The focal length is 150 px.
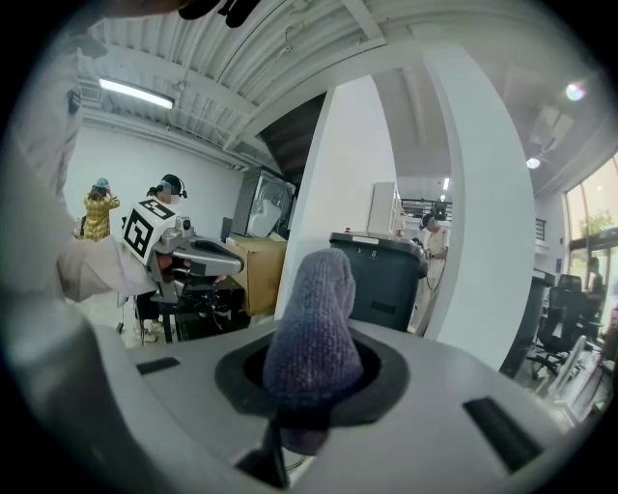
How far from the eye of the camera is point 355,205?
4.684 ft

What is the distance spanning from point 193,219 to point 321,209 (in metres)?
2.71

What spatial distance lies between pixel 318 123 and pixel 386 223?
1.26m

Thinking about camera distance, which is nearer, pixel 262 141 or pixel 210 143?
pixel 262 141

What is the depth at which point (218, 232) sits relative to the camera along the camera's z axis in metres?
2.72

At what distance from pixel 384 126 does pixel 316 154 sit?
84.41 inches

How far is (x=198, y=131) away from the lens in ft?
6.24

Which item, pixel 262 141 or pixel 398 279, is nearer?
pixel 398 279

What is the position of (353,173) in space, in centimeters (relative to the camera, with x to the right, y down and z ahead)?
(39.7, -70.9, 130.0)

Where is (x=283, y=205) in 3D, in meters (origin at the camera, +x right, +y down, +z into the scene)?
(-0.372, -0.521, 1.780)

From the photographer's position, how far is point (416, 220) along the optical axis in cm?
472.9

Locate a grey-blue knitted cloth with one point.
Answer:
(311, 323)

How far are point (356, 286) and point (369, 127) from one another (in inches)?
75.37

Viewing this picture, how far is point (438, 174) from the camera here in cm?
314.4

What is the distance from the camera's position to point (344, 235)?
2.401 feet

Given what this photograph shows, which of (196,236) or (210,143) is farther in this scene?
(210,143)

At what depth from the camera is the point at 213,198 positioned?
2541mm

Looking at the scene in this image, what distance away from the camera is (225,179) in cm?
264.1
